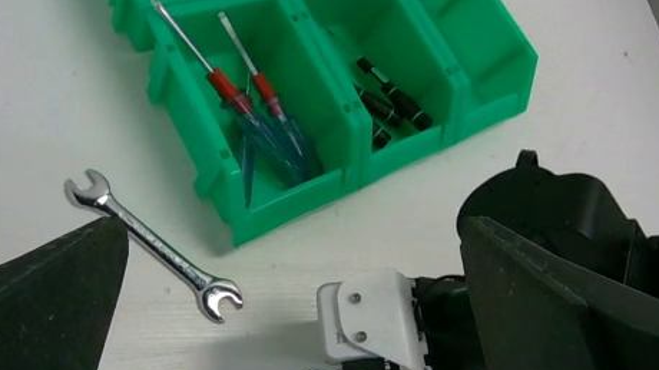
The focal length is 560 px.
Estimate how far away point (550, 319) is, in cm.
9.4
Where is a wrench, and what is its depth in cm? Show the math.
Position in the image: (211, 288)
Edges: (88, 188), (221, 300)
Apparent size = sqrt((221 - 88)^2 + (300 - 188)^2) = 174 px
True size: about 12.9 cm
Depth = focal length * true size / apparent size = 560 * 12.9 / 174 = 41.5 cm
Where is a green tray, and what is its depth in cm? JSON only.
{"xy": [417, 9], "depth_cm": 51.6}
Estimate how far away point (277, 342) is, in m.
0.426
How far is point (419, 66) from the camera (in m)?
0.517
